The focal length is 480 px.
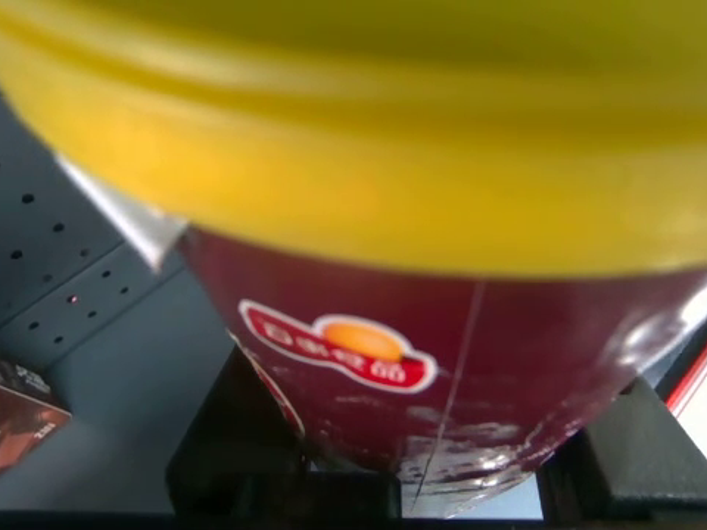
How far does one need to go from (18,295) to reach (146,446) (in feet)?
0.370

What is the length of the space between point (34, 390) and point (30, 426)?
2.0 centimetres

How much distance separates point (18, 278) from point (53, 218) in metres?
0.040

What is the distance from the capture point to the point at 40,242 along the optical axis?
10.72 inches

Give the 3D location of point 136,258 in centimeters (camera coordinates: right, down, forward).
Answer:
(-14.0, -0.4, 32.5)

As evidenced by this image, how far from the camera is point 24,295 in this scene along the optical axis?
0.933 feet

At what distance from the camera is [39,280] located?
0.286 metres

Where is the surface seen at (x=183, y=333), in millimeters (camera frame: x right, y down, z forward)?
(-113, 46, 334)

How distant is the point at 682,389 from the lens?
0.996 ft

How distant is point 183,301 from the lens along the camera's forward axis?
347 mm

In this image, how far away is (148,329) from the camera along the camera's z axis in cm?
33.8

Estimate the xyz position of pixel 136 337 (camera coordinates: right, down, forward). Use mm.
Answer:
(-145, 49, 335)

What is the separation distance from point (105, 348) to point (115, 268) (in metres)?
0.056

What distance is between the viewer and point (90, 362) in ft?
1.075

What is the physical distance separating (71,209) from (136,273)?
0.067 meters

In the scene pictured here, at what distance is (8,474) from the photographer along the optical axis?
0.295 metres

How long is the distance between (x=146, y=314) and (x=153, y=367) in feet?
0.133

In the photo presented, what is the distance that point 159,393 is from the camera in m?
0.314
